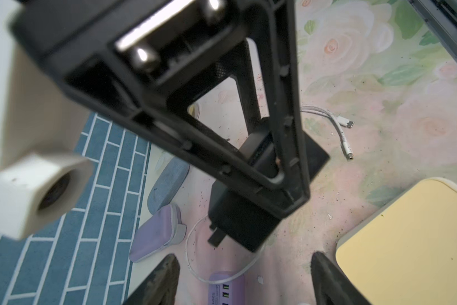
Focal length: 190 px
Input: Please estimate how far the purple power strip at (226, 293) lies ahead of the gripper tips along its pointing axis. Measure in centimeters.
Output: That'd be 9.7 cm.
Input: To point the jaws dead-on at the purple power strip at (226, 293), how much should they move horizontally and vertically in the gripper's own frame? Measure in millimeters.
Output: It's 26 mm to the left and 219 mm down in the gripper's frame.
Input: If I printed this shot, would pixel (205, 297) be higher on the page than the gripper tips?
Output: No.
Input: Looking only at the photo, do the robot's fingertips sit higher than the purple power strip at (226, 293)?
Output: Yes.
